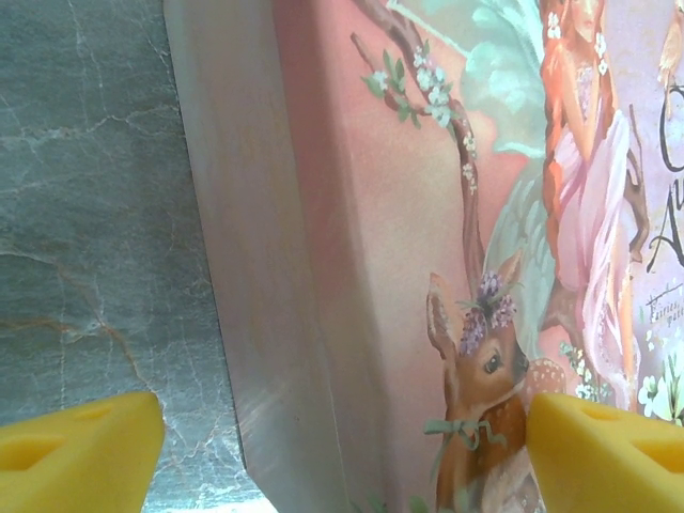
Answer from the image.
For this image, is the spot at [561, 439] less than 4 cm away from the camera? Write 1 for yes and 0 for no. 0
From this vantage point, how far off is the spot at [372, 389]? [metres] Somewhere near 0.069 m.
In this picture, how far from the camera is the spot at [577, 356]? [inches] I'd estimate 4.1 in.
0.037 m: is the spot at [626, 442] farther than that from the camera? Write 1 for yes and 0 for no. 1
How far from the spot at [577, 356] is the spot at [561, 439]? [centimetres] approx 3.1 cm
